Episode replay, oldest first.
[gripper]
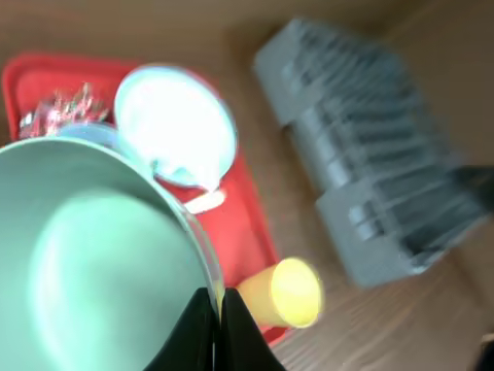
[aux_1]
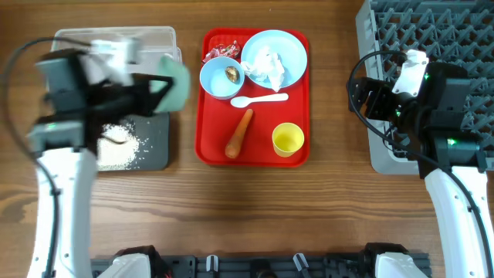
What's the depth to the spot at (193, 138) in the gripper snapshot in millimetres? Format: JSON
{"value_mm": 480}
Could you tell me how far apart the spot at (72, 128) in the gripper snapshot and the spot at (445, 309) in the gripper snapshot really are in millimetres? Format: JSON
{"value_mm": 789}
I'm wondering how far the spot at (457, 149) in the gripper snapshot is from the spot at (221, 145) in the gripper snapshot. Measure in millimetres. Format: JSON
{"value_mm": 687}
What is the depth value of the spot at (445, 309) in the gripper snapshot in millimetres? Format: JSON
{"value_mm": 734}
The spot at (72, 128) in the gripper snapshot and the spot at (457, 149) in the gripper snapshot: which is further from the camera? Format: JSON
{"value": "spot at (457, 149) in the gripper snapshot"}
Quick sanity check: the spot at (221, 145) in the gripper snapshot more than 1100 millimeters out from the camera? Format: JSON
{"value": false}
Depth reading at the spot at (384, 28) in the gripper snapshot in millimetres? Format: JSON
{"value_mm": 898}
